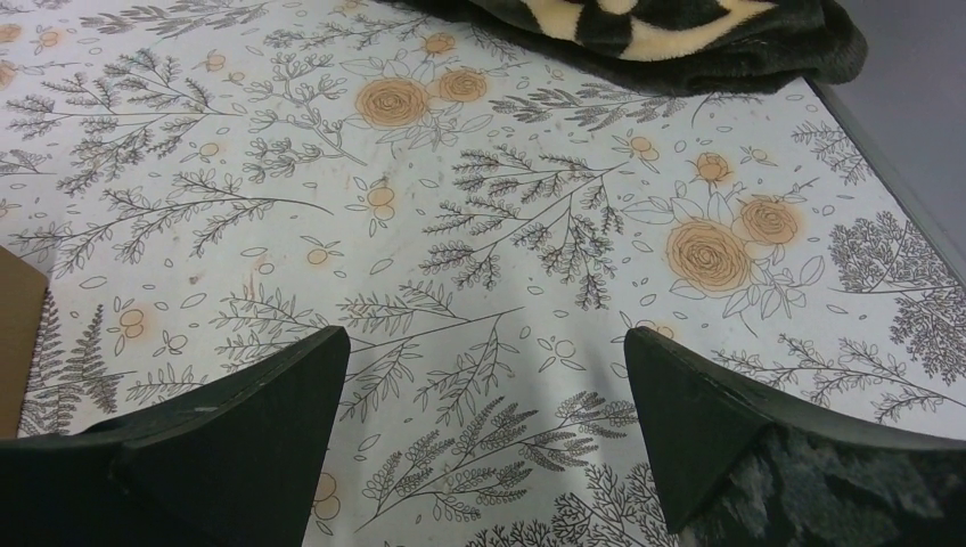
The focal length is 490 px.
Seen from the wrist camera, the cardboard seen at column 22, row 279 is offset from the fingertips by nineteen centimetres to the left.
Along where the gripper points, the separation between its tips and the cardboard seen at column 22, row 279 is four centimetres.
